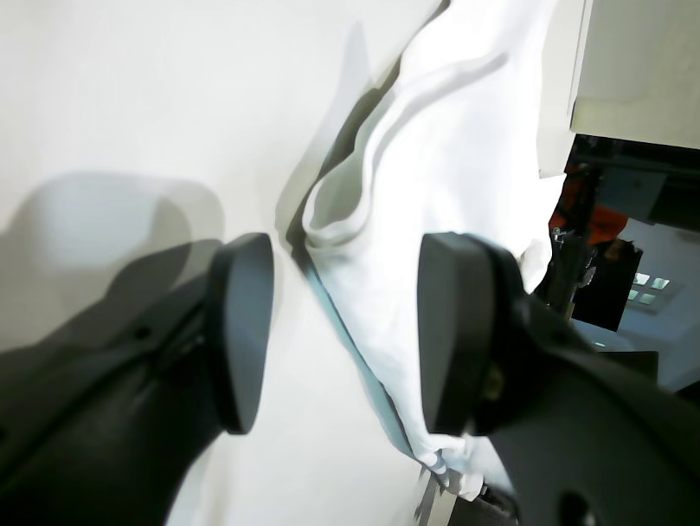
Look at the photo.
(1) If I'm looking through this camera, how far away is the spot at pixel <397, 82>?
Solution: Approx. 18.4 cm
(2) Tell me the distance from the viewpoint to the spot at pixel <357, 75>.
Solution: Approx. 16.3 cm
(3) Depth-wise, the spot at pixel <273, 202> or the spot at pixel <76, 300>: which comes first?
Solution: The spot at pixel <76, 300>
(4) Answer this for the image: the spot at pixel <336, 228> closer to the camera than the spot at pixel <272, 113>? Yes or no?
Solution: No
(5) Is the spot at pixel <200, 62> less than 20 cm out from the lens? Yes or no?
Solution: Yes
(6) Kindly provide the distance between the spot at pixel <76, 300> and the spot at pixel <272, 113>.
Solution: Approx. 7.0 cm
